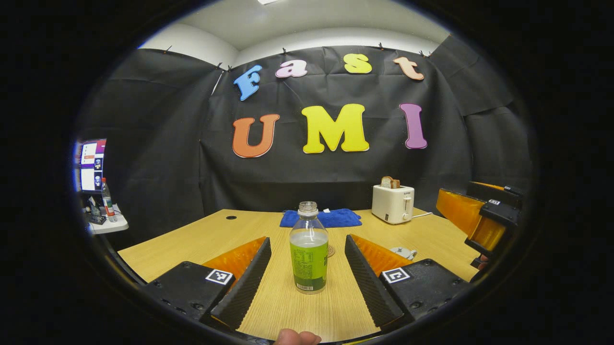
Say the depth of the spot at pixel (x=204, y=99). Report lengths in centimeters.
roughly 78.7 centimeters
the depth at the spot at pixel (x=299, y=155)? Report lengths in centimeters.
roughly 77.7 centimeters
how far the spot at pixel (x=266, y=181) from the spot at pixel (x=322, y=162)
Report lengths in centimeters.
roughly 31.3 centimeters
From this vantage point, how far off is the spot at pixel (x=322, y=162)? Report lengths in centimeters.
roughly 76.8 centimeters
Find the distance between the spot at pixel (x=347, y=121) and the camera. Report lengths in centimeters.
roughly 75.8 centimeters
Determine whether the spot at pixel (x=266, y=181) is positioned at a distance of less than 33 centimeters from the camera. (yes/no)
no
